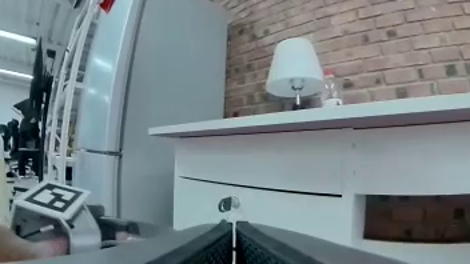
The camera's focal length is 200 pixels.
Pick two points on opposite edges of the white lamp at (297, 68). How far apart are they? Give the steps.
Physical size ≈ 21.1 cm
Edge pixels: (281, 97), (311, 46)
Apparent size = √((311 - 281)² + (97 - 46)²) = 59 px
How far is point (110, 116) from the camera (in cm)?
53.8
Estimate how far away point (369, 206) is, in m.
0.598
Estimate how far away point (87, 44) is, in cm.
105.9
